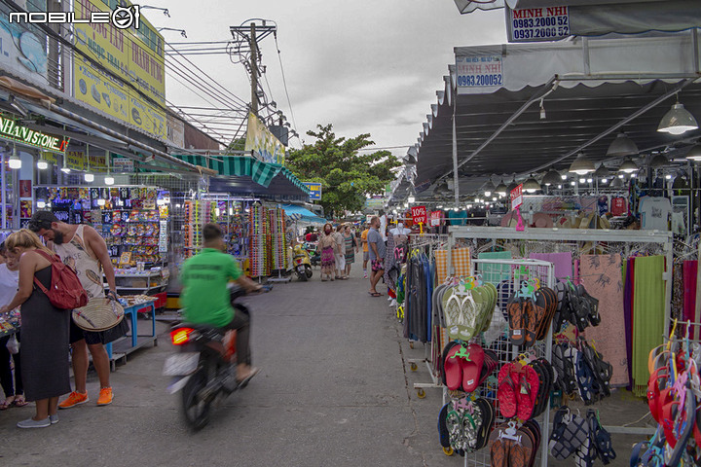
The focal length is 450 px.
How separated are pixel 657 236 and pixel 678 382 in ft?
7.12

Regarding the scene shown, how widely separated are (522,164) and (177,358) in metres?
11.6

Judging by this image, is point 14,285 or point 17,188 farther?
point 17,188

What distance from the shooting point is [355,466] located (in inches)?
136

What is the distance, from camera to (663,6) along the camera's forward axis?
4.61 m

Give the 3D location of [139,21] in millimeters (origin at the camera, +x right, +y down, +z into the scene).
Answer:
(-6321, -6350, 13523)

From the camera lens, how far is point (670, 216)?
8.39 metres

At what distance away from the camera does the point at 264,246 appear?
495 inches

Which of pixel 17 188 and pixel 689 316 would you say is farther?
pixel 17 188

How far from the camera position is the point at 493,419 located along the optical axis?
311 centimetres

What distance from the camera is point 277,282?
14.1 meters

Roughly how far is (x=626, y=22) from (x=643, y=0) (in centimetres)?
25

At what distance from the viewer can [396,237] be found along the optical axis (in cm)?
950

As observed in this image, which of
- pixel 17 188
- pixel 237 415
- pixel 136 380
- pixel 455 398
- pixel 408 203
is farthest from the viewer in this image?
pixel 408 203

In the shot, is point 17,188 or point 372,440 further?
point 17,188

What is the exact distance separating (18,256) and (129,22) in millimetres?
7780

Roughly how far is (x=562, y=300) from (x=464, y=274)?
87cm

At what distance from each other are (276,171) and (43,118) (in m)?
5.03

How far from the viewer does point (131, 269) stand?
29.1 feet

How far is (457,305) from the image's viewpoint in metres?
3.13

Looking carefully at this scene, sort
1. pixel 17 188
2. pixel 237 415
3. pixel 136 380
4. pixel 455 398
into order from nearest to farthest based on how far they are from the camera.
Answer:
pixel 455 398 < pixel 237 415 < pixel 136 380 < pixel 17 188

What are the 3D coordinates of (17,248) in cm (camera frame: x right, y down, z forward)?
(-299, 14, 404)

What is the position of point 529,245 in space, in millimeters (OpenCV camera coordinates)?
(2162, 147, 5457)
